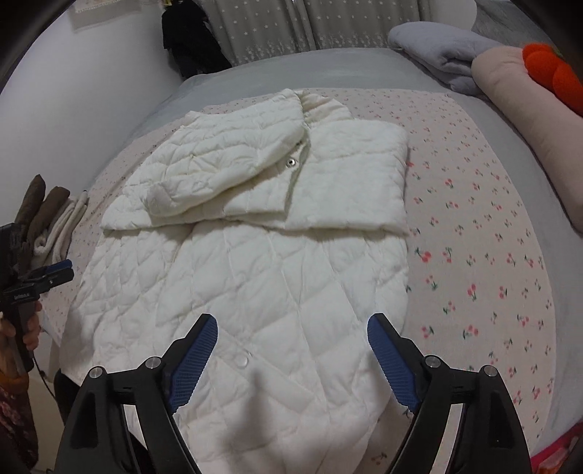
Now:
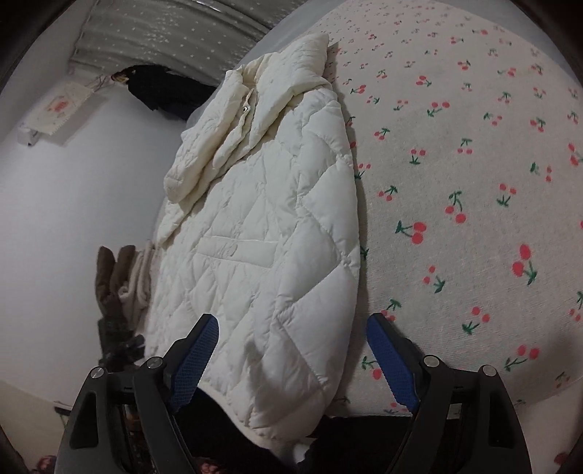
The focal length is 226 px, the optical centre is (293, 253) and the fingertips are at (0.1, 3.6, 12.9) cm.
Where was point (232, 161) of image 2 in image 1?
[249, 220]
